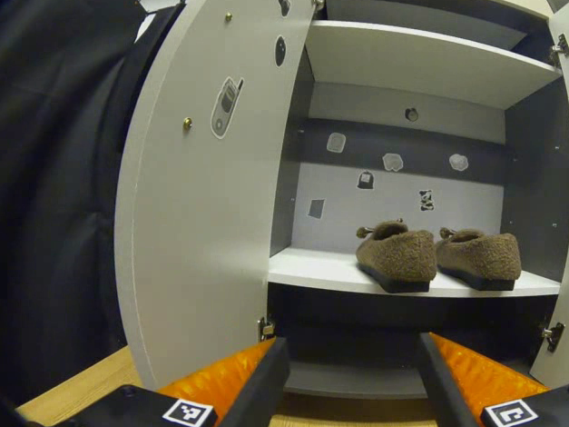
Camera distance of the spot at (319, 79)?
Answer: Maybe 67.7cm.
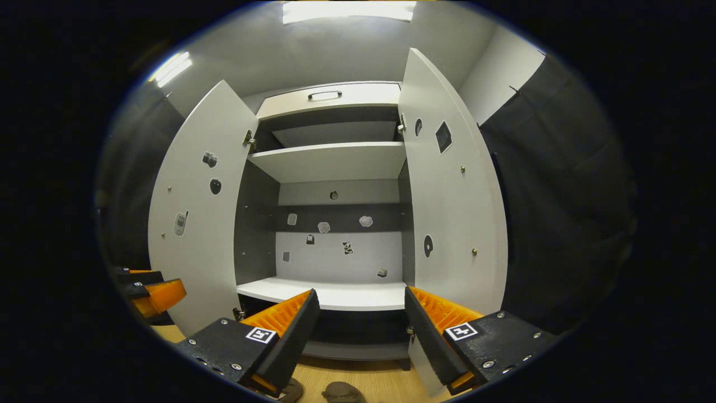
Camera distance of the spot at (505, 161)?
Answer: Maybe 75.2cm.
